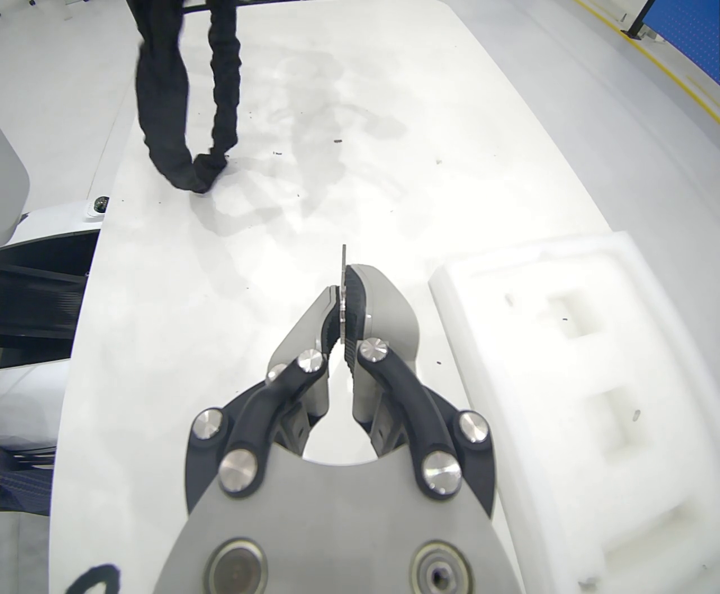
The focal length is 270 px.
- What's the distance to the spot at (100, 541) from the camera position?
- Approx. 18.0 cm
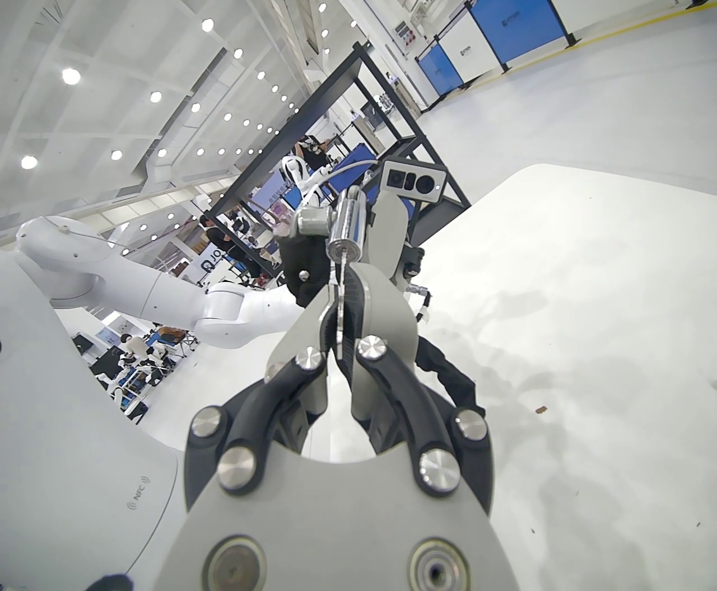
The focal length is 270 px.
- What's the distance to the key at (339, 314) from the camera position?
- Approx. 11.2 cm
